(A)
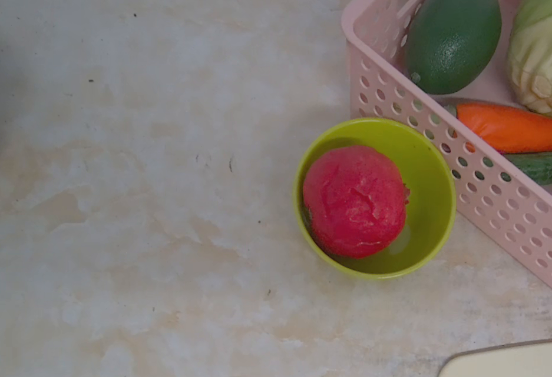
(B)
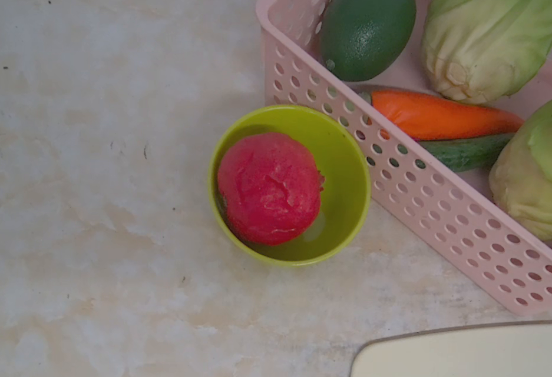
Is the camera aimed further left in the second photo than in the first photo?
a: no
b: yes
a
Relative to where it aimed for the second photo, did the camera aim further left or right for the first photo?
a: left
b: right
a
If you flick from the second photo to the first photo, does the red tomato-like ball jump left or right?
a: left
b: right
b
